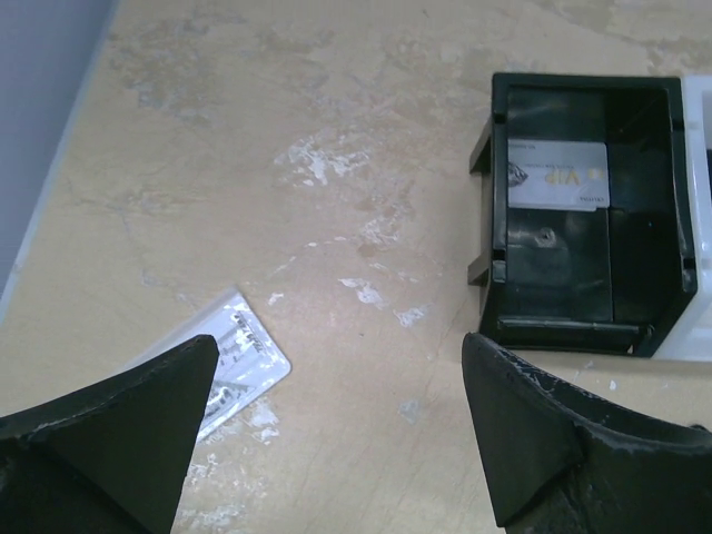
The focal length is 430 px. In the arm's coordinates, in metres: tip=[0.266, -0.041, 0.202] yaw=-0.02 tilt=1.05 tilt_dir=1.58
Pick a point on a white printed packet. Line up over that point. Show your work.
White printed packet: at (228, 368)
Going straight down, the gripper lands at: (362, 356)
Gap right in the picture ≈ -0.102 m
Gap up in the picture ≈ -0.009 m
Picture right, in the arm's axes = (cos(yaw), sin(yaw)) = (cos(-0.02), sin(-0.02)) = (1.000, -0.020)
Picture up, in the arm's axes = (-sin(yaw), cos(yaw)) = (0.020, 1.000)
Move = gap right * picture right + gap up * picture up = -0.102 * (1.000, -0.020) + (-0.009) * (0.020, 1.000) = (-0.102, -0.007) m
Target = tip + move = (0.266, -0.041) + (-0.102, -0.007) = (0.164, -0.048) m
Length of the move = sqrt((-0.102)^2 + (-0.007)^2) = 0.102 m
Lined up before moving (within 0.02 m)? 0.102 >= 0.02, so no
